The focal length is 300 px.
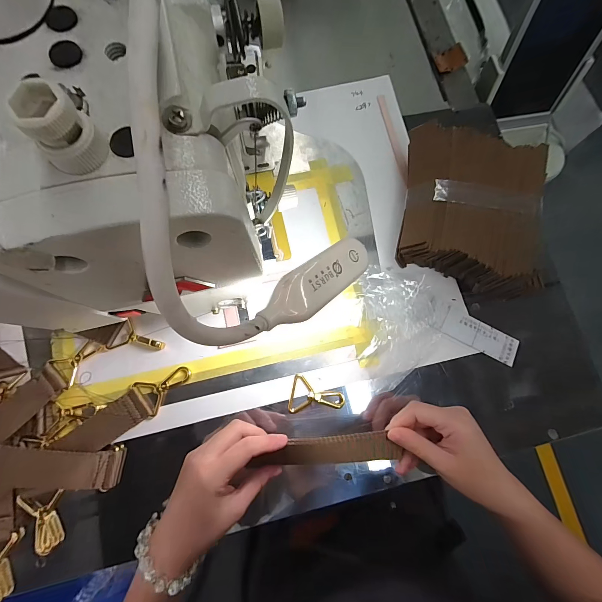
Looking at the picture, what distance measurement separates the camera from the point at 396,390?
36.8cm

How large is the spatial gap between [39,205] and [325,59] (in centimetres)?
49.7

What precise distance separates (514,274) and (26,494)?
1.810 feet

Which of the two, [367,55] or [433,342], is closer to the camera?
[433,342]

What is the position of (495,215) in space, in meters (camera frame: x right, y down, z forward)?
(0.206, -0.090, 0.319)

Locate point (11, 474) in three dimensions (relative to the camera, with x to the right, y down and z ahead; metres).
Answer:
(-0.300, 0.179, 0.311)

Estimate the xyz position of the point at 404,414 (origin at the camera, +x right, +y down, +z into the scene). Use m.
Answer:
(0.100, 0.109, 0.290)

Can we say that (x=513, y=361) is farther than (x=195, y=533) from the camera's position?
Yes

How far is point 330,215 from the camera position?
0.388 metres

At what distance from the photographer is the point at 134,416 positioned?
0.326m

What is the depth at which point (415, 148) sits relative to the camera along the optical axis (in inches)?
14.38

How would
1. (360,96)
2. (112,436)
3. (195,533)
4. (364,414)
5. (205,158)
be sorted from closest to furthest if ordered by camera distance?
(205,158)
(195,533)
(112,436)
(364,414)
(360,96)

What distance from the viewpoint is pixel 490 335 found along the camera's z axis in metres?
0.363

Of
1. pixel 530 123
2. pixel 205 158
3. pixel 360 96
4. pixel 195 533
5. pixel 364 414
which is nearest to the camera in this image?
pixel 205 158

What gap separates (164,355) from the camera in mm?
345

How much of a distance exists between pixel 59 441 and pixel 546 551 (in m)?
0.488

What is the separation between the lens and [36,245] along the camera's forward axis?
0.343 ft

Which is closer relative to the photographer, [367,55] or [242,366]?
[242,366]

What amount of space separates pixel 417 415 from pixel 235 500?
18.4 cm

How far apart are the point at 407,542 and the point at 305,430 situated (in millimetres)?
225

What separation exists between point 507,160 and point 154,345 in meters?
0.440

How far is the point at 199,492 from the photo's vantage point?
245 millimetres

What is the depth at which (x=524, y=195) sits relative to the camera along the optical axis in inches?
12.76
